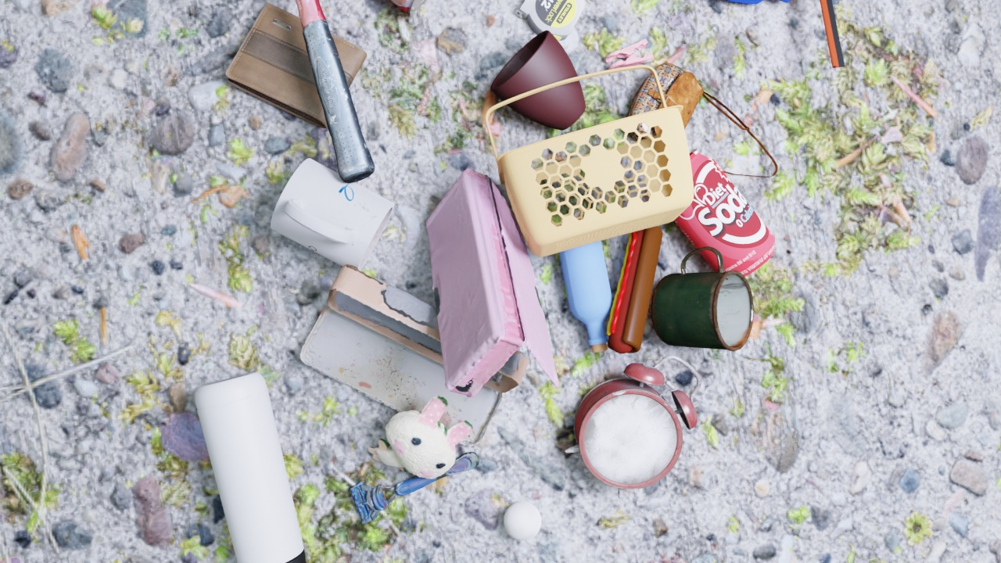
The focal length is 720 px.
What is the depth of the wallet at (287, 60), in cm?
77.3
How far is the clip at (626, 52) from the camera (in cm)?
83.0
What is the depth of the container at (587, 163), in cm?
72.5
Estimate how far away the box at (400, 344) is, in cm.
74.4
